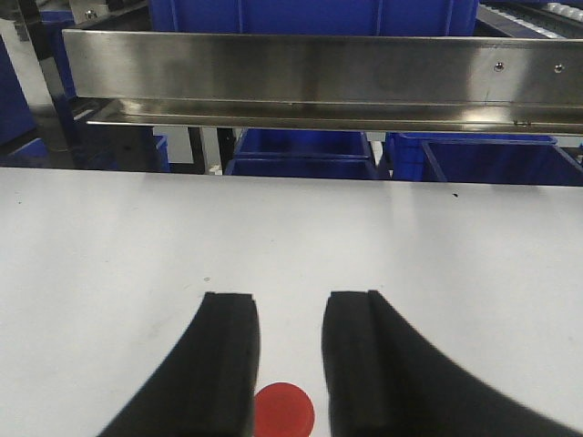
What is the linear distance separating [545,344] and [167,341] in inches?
12.16

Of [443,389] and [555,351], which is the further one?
[555,351]

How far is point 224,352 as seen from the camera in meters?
0.085

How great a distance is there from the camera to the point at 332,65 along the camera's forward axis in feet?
1.496

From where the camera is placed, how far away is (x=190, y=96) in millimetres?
484

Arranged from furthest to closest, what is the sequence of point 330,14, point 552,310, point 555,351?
point 330,14 → point 552,310 → point 555,351

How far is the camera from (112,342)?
0.374 m

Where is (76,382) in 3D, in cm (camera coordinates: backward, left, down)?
(-34.7, 16.4, 13.6)

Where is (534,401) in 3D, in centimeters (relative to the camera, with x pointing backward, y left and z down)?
(-33.3, -17.8, 14.5)

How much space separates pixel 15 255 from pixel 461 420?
0.492 metres

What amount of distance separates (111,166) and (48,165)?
92 millimetres

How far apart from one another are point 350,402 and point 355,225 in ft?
1.352

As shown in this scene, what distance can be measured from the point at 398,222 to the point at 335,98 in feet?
0.489

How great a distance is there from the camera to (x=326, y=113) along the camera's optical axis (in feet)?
1.635

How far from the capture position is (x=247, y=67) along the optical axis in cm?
46.4

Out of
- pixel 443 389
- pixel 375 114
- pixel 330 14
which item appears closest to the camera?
pixel 443 389

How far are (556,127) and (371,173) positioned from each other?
574 millimetres

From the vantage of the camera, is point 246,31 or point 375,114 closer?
point 246,31

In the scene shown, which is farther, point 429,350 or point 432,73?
point 432,73

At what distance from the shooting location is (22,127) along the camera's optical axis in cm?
78.4

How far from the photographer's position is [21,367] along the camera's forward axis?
35.8 centimetres

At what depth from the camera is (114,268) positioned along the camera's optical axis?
43.9 cm

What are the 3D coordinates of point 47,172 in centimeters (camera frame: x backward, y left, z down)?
(-56.8, 30.4, -4.0)
